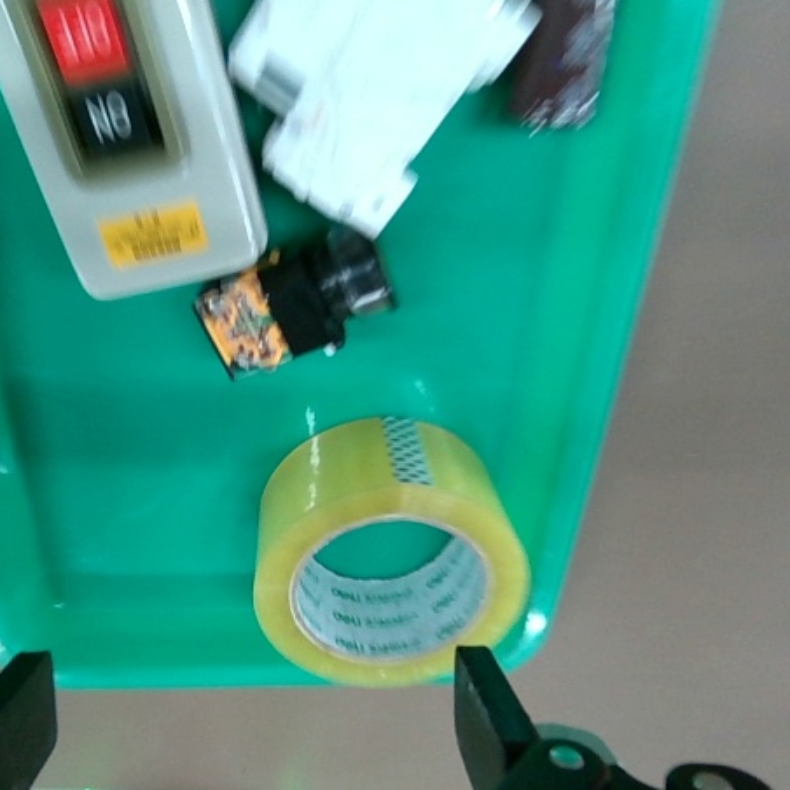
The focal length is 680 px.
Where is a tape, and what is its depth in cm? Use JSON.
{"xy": [371, 630], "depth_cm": 31.2}
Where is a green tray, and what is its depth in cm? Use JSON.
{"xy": [98, 464], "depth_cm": 29.5}
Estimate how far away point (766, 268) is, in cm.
26.1
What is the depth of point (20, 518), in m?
0.302
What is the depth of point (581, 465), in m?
0.273
